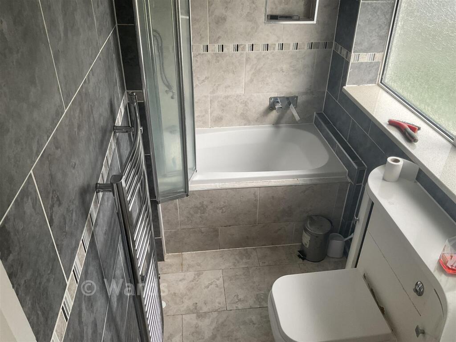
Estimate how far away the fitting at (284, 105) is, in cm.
278.4
